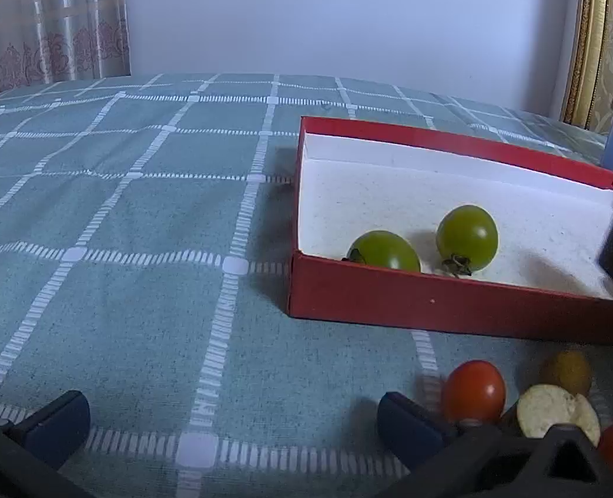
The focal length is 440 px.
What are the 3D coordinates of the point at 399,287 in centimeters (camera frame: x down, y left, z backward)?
(1.5, -3.9, -17.8)

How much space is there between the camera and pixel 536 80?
37.32 inches

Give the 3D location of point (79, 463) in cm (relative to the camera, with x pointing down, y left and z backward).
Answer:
(7.1, 7.4, -11.9)

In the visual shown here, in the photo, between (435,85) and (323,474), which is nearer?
(323,474)

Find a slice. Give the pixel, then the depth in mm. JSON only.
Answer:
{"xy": [555, 411], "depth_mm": 127}

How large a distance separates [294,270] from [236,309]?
0.035 meters

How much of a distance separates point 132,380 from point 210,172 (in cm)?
19.0

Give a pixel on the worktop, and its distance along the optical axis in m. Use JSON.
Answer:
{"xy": [71, 272], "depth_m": 0.203}

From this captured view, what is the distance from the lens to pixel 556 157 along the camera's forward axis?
1.100 ft

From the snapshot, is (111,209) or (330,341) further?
(111,209)

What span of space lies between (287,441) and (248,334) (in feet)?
0.178

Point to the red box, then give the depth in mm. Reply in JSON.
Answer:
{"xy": [452, 305], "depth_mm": 183}

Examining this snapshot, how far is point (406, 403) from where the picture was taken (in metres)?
0.124

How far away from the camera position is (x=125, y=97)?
0.477m

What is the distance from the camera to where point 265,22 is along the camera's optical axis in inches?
41.53

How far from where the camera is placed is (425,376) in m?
0.172

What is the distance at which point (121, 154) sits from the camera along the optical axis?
1.096 ft

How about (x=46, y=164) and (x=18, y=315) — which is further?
(x=46, y=164)

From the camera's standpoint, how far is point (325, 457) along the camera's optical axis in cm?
13.6

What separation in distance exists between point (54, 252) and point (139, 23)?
3.881 feet
